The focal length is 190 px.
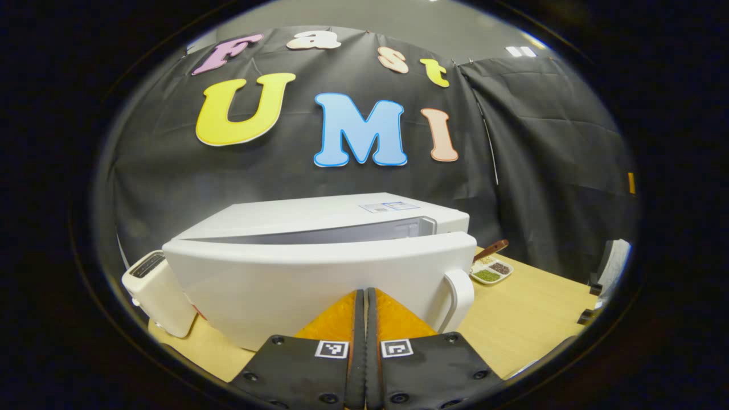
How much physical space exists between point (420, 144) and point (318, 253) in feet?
2.329

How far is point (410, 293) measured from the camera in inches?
5.92

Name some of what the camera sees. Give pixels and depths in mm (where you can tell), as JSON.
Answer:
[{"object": "microwave oven", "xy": [319, 274], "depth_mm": 130}, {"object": "worktop", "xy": [529, 319]}]

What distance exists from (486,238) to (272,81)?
131.8 centimetres

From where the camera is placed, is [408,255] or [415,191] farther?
[415,191]

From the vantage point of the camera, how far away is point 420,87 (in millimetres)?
712

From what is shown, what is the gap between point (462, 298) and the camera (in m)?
0.128

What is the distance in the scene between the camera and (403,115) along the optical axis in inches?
26.23

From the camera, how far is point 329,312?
101mm

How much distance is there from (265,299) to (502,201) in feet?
3.672

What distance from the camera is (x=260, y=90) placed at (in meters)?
0.428

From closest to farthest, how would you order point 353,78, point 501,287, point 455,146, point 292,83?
point 501,287
point 292,83
point 353,78
point 455,146

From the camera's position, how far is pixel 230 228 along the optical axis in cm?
17.9

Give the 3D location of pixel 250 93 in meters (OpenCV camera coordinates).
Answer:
(-0.396, -0.450, 0.415)

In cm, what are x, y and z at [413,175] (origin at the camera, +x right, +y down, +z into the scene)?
(19.2, -14.4, 68.8)

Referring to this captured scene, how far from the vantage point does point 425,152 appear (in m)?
0.710

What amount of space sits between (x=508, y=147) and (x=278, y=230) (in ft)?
3.804

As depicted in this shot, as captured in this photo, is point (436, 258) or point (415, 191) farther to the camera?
point (415, 191)
